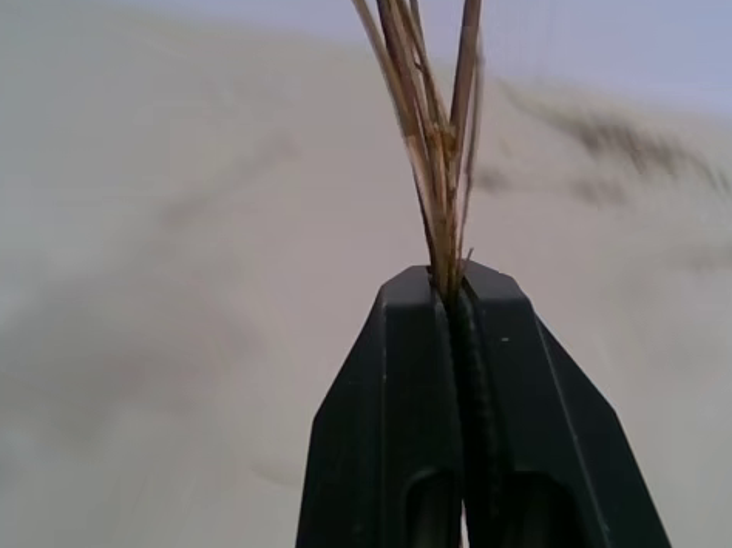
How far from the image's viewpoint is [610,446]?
0.06 meters

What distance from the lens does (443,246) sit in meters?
0.09

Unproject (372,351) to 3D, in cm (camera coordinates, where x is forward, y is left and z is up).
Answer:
(7.3, -0.1, -0.9)

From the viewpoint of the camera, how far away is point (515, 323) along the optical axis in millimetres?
74

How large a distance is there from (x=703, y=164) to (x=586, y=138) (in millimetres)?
96

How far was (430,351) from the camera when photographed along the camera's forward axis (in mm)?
71

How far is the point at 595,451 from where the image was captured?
0.06m

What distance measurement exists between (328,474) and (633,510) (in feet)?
0.10

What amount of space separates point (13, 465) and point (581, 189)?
38.5cm

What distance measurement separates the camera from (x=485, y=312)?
75 mm

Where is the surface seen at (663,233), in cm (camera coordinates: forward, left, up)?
(40.4, -20.3, 2.7)

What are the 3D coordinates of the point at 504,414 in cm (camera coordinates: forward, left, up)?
(6.3, -1.4, -1.5)

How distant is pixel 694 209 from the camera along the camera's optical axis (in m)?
0.43

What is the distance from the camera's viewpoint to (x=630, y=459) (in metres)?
0.06

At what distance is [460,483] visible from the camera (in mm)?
62
